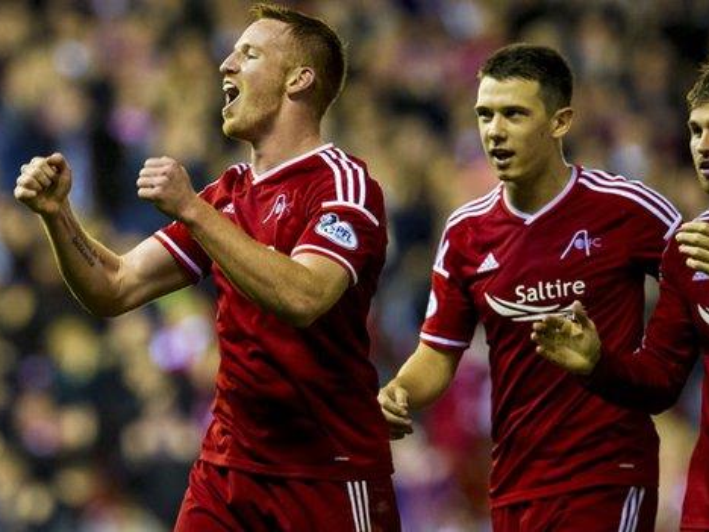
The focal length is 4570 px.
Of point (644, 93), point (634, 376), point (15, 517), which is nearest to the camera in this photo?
point (634, 376)

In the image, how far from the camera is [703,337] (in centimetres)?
1499

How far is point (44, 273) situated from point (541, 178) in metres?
14.2

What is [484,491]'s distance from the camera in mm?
27534

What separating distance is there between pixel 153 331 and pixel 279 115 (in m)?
14.5

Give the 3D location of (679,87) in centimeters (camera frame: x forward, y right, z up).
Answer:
(3598, 256, 141)

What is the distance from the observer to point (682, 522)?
1496cm

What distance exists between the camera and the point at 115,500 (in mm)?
27480

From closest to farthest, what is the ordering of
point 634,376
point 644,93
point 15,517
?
point 634,376
point 15,517
point 644,93

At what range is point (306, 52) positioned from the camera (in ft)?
50.0

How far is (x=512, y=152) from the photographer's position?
15.6 m

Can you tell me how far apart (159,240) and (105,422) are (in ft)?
40.9

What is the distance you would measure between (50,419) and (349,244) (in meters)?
14.3

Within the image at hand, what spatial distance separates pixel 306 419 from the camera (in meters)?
14.6

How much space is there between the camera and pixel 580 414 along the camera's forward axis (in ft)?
50.2

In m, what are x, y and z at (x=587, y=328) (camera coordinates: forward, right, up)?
(14.30, 0.73, -0.19)

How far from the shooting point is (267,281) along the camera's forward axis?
13679 mm

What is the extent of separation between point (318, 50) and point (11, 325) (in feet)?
46.7

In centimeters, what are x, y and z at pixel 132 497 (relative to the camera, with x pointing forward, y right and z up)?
(2750, -134, -140)

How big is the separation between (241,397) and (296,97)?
107 centimetres

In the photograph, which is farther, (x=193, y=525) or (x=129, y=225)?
(x=129, y=225)

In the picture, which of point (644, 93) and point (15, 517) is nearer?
point (15, 517)
